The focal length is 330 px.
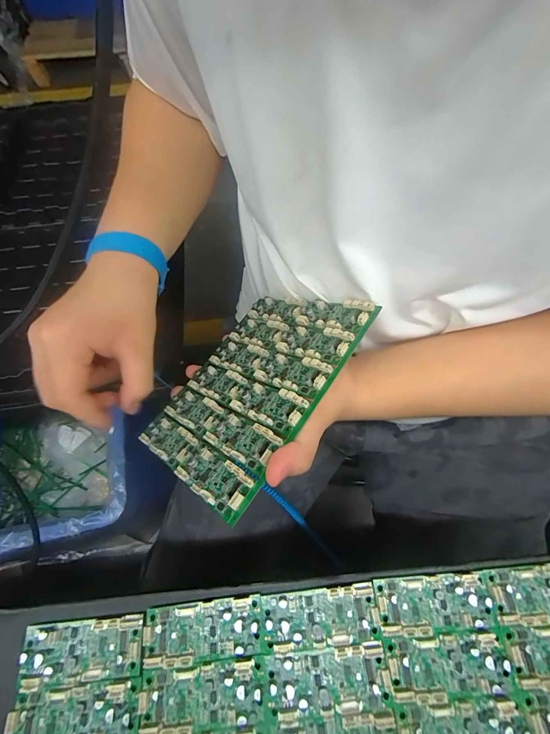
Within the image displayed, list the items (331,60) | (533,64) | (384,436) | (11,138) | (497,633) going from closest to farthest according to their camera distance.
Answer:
1. (533,64)
2. (331,60)
3. (497,633)
4. (384,436)
5. (11,138)

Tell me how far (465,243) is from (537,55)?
0.291ft

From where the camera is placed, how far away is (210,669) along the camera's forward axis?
193mm

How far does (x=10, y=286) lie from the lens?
1.482ft

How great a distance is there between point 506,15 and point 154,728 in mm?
385

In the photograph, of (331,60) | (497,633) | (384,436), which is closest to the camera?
(331,60)

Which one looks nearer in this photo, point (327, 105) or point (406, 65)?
point (406, 65)

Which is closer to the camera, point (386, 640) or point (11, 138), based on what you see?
point (386, 640)

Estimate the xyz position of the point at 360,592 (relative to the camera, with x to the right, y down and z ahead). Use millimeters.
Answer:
(54, 142, 206)

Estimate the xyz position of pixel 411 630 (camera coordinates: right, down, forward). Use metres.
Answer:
(0.082, 0.158, 0.196)

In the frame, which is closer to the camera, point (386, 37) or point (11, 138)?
point (386, 37)

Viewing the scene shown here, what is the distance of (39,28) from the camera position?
5.260 feet

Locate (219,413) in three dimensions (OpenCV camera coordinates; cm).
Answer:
(-4.6, 3.8, 26.8)

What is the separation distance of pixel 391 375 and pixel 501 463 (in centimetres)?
21.4

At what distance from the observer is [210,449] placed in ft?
0.801

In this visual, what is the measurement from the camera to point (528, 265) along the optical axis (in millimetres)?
208

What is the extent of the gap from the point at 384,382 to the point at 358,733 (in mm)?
208

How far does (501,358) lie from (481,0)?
19.7 centimetres

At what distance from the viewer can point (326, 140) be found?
0.633 ft

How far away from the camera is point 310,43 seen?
16.4 centimetres

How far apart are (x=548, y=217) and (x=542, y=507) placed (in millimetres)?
326

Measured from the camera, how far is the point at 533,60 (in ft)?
0.459

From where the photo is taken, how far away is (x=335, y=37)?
0.159m
